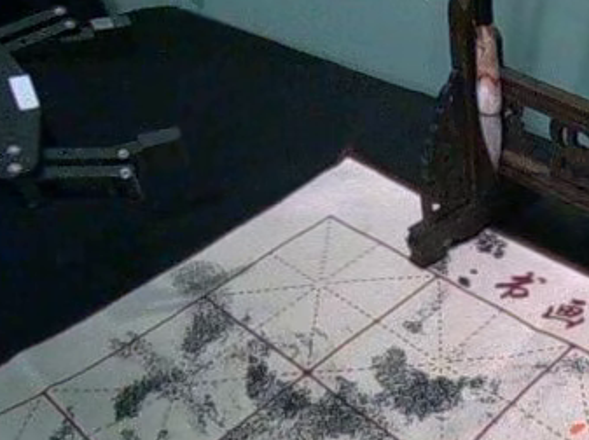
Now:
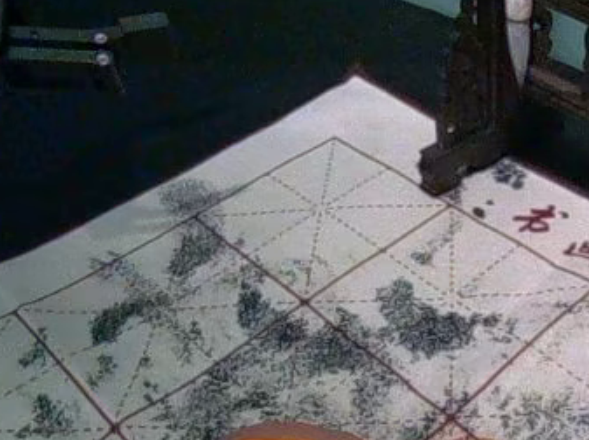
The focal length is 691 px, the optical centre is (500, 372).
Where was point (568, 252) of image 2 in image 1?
[547, 315]
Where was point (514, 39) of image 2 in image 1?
[488, 129]
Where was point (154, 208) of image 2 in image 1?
[167, 290]
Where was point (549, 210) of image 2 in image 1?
[528, 276]
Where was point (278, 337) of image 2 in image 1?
[284, 406]
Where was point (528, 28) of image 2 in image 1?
[500, 119]
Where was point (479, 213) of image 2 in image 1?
[464, 282]
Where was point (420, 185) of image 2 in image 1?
[409, 258]
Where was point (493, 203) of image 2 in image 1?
[477, 272]
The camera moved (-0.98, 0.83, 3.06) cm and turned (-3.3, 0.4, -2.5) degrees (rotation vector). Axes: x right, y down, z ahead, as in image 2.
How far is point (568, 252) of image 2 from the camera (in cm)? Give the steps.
Same point in image 1: (547, 315)
Lens distortion: small
Corrected for the turn = (547, 315) rotated by (3.3, -0.4, 2.5) degrees = (546, 277)
Parallax in y = 277 - 252 = 25 px
Pixels from centre = 277 - 372 = -95 px
Depth = (focal length * move down - pixels from centre * move ahead) / parallax = (691 * 0.83 - (-95) * 3.06) / 25 = (573.53 - (-290.7)) / 25 = 864.23 / 25 = 34.6 cm
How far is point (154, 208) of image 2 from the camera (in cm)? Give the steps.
Same point in image 1: (167, 290)
Lens distortion: small
Corrected for the turn = (167, 290) rotated by (3.3, -0.4, 2.5) degrees = (163, 234)
Parallax in y = 234 - 208 = 26 px
Pixels from centre = 234 - 372 = -138 px
Depth = (focal length * move down - pixels from centre * move ahead) / parallax = (691 * 0.83 - (-138) * 3.06) / 26 = (573.53 - (-422.28)) / 26 = 995.81 / 26 = 38.3 cm
